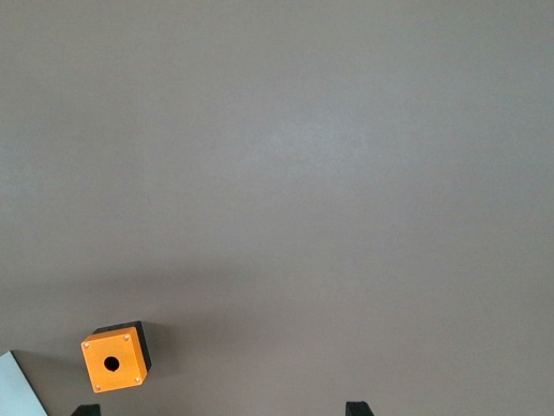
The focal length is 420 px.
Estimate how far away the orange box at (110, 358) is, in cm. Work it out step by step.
True size ≈ 8.5 cm
Edges: (86, 364), (147, 350)
Apparent size = √((147 − 86)² + (364 − 350)²) = 63 px
Depth = focal length × true size ÷ apparent size = 420 × 8.5 ÷ 63 = 56.7 cm
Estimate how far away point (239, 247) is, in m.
0.622
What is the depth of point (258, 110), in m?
0.592
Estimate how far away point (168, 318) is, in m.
0.639
